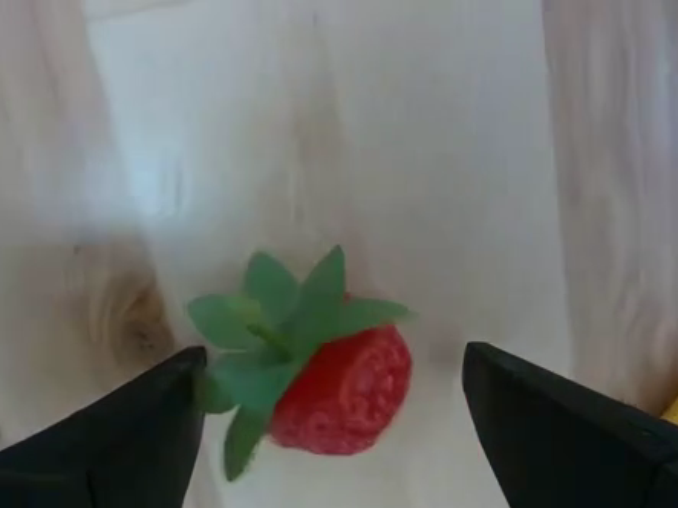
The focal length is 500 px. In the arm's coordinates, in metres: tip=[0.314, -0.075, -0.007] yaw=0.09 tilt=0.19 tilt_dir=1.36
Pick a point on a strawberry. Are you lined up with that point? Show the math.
Strawberry: pixel (319, 375)
Spot straight below the gripper: (332, 366)
Offset right in the image ≈ -0.004 m
Offset up in the image ≈ 0.000 m
Image right, in the arm's axes = (cos(yaw), sin(yaw)) = (cos(0.09), sin(0.09)) = (0.996, 0.090)
Image up, in the arm's axes = (-sin(yaw), cos(yaw)) = (-0.090, 0.996)
Move = offset right * image right + offset up * image up = -0.004 * (0.996, 0.090) + 0.000 * (-0.090, 0.996) = (-0.004, 0.000) m
New position = tip + move = (0.314, -0.075) + (-0.004, 0.000) = (0.310, -0.075) m
Distance to move = sqrt((-0.004)^2 + 0.000^2) = 0.004 m
Lined up (within 0.02 m)? 0.004 < 0.02, so yes
